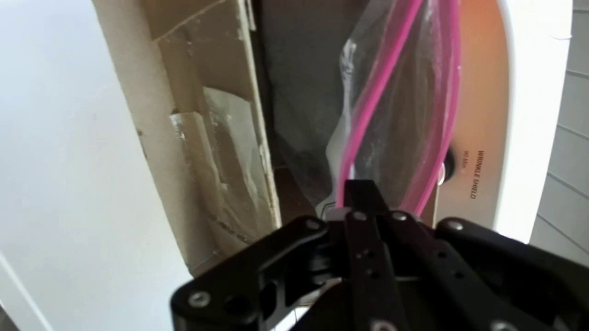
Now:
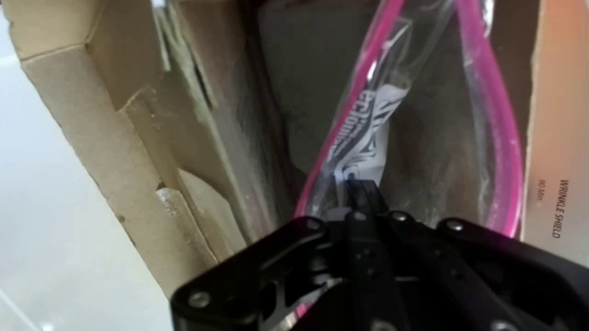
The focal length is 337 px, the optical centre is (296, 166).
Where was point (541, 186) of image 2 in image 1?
[465, 156]
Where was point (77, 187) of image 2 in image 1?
[74, 124]
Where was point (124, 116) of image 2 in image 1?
[155, 47]
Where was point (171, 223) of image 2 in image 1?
[177, 145]
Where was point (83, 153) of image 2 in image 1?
[121, 71]
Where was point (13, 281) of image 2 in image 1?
out of view
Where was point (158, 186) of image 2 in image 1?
[172, 112]
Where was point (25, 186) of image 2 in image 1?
[23, 116]
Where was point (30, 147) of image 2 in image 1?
[35, 80]
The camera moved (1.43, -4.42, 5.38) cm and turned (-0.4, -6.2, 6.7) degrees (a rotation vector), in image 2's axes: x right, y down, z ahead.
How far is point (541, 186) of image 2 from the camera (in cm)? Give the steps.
In image 1: (465, 156)
Lens distortion: small
With the camera's turn undone = (465, 156) rotated by (0.4, 6.2, -6.7) degrees = (511, 130)
Shift in y = 130 - 186 = -56 px
Pixels from centre = 130 - 166 = -36 px
Depth = (focal length * move down - pixels from centre * move ahead) / shift = (337 * (-4.42) - (-36) * 5.38) / (-56) = (-1489.54 - (-193.68)) / (-56) = -1295.86 / (-56) = 23.1 cm
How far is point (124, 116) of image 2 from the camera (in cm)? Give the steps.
In image 1: (155, 47)
Lens distortion: small
With the camera's turn undone = (155, 47) rotated by (0.4, 6.2, -6.7) degrees = (183, 64)
Shift in x = 183 - 124 = 59 px
Pixels from centre = 183 - 296 = -113 px
Depth = (focal length * move right - pixels from centre * move ahead) / shift = (337 * 1.43 - (-113) * 5.38) / 59 = (481.91 - (-607.94)) / 59 = 1089.85 / 59 = 18.5 cm
